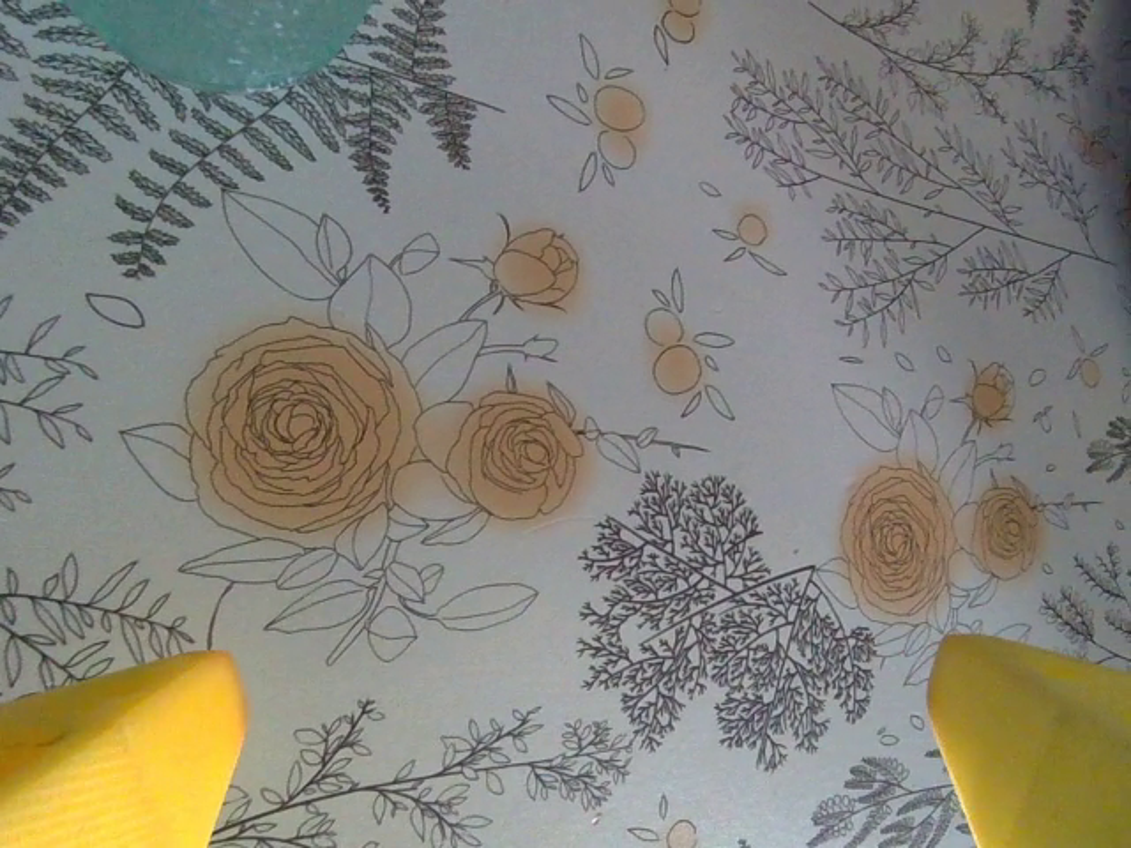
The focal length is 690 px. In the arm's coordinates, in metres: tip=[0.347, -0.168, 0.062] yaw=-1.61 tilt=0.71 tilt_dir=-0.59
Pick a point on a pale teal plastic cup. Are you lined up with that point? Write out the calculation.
Pale teal plastic cup: pixel (205, 45)
Spot straight below the gripper: (487, 629)
Gap right in the image ≈ -0.053 m
Gap up in the image ≈ 0.096 m
Image right, in the arm's axes = (cos(yaw), sin(yaw)) = (cos(-1.61), sin(-1.61)) = (-0.039, -0.999)
Image up, in the arm's axes = (-sin(yaw), cos(yaw)) = (0.999, -0.039)
Move = gap right × image right + gap up × image up = -0.053 × (-0.039, -0.999) + 0.096 × (0.999, -0.039) = (0.098, 0.049) m
Goal = tip + move = (0.347, -0.168) + (0.098, 0.049) = (0.445, -0.119) m
Length of the move = √(0.098² + 0.049²) = 0.110 m
Lined up (within 0.02 m)? 0.110 ≥ 0.02, so no
